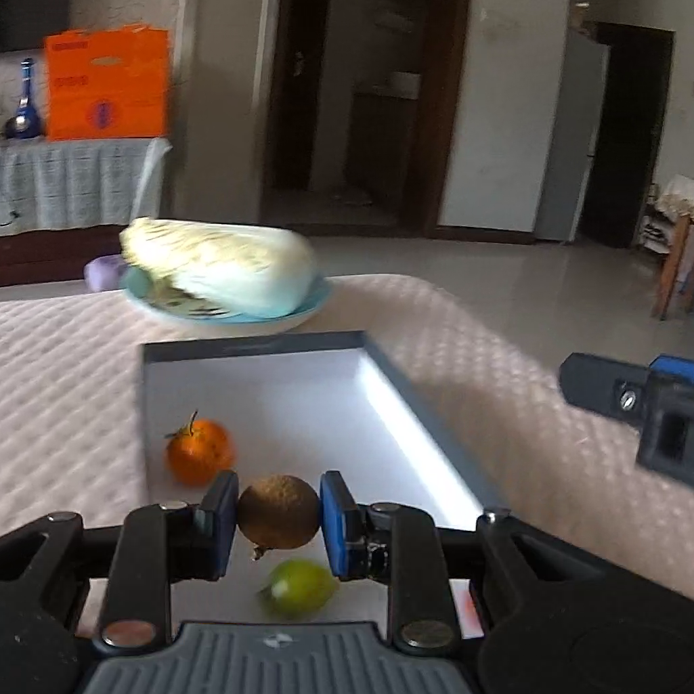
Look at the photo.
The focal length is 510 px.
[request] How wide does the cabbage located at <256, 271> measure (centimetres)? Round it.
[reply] about 8 cm
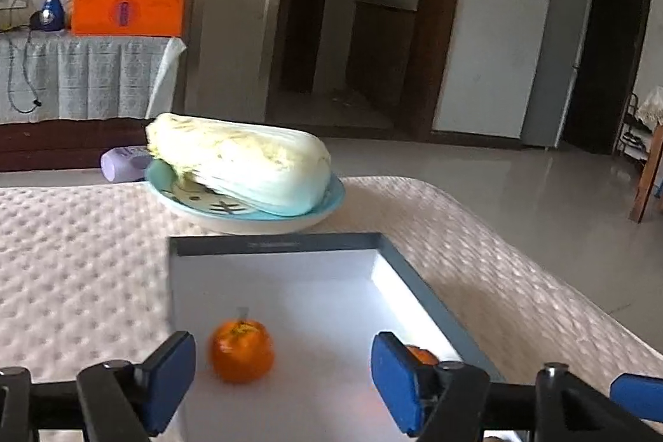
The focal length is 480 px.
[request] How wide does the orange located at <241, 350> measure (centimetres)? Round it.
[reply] about 4 cm
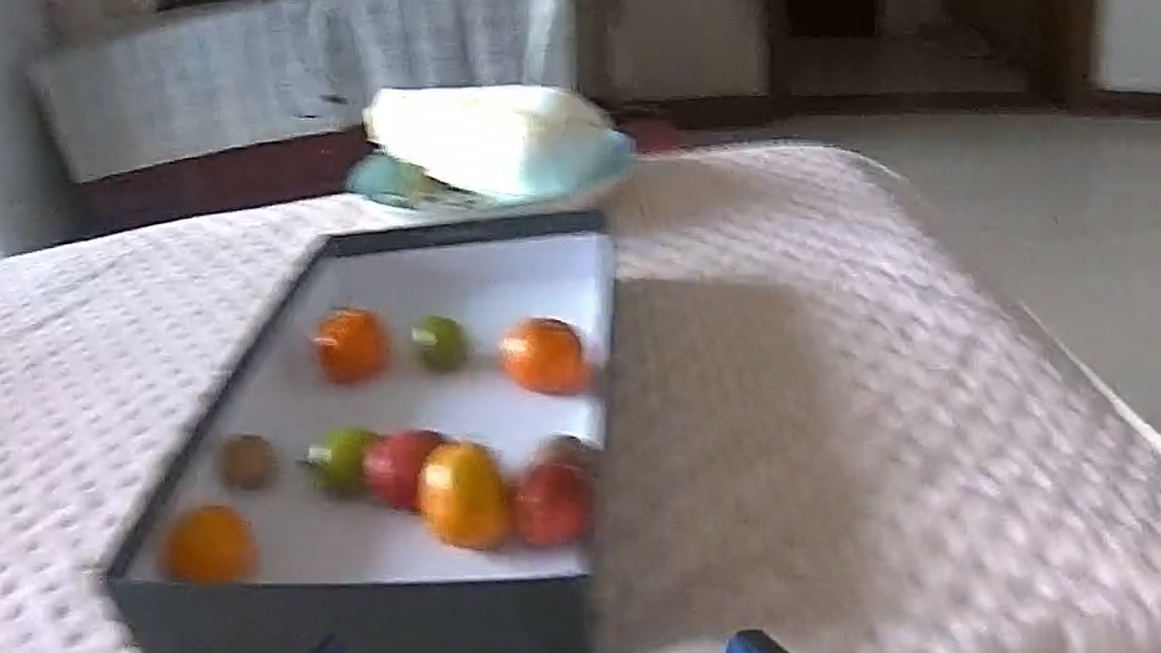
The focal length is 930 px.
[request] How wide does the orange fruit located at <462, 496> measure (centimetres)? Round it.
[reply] about 3 cm
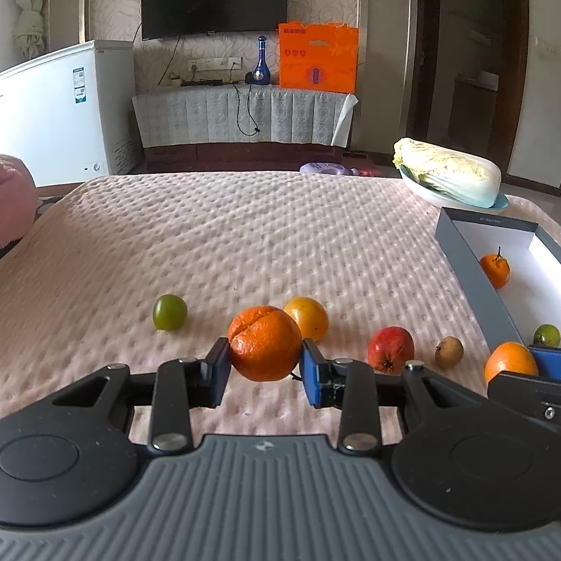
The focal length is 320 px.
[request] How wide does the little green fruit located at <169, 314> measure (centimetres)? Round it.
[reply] about 3 cm
